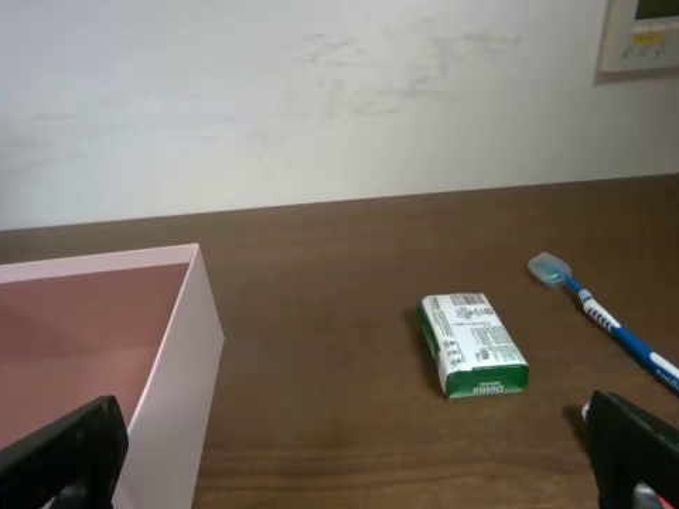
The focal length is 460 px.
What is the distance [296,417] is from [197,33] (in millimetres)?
446

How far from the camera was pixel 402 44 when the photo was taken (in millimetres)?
541

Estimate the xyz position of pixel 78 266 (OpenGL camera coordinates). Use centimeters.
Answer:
(-19.3, -0.9, -34.1)

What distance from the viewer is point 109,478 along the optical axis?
0.09 meters

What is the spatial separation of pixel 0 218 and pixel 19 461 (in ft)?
2.30

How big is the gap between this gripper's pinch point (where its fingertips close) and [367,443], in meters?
0.21

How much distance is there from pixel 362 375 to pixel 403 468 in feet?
0.27

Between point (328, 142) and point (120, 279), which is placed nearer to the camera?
point (120, 279)

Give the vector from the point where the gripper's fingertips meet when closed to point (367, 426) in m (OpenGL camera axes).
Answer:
(0.017, -0.078, -0.205)

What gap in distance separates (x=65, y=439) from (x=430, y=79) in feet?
1.85

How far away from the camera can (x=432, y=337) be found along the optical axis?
1.113 ft

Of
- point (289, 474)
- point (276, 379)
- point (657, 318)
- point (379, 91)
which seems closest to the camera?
point (289, 474)

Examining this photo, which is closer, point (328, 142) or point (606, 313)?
point (606, 313)

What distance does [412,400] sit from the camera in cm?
31.5

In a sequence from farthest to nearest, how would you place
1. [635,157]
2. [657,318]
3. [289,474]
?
[635,157] → [657,318] → [289,474]

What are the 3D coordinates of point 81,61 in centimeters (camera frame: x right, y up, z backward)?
(-30.3, 22.7, -53.6)

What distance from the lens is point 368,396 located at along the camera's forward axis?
0.32 metres

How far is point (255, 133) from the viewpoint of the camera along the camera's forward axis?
1.918 feet

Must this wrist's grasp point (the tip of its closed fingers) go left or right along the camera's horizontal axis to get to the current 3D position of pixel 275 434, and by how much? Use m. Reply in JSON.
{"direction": "left", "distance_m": 0.043}

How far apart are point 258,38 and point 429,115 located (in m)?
0.23

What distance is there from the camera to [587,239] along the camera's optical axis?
1.602 feet

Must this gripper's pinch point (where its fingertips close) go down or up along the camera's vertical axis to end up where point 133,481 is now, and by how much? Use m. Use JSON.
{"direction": "down", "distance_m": 0.061}

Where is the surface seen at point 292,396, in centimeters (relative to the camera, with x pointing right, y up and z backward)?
(-3.4, -10.1, -32.8)

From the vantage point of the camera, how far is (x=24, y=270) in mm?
338

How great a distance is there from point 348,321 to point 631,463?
324mm

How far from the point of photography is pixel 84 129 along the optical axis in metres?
0.57

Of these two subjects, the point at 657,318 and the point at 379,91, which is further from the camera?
the point at 379,91
